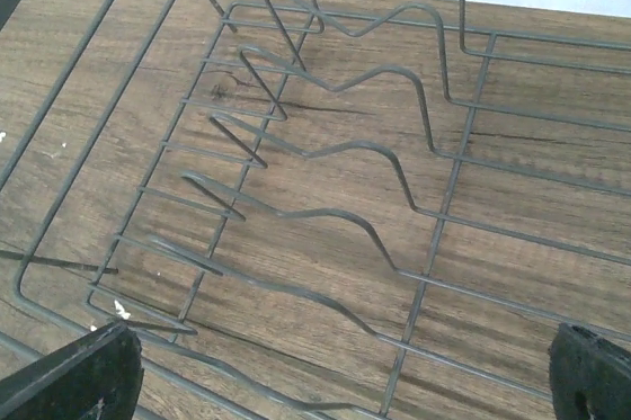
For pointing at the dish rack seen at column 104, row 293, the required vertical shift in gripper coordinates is down.
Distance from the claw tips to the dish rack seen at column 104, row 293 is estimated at 20.9 centimetres.
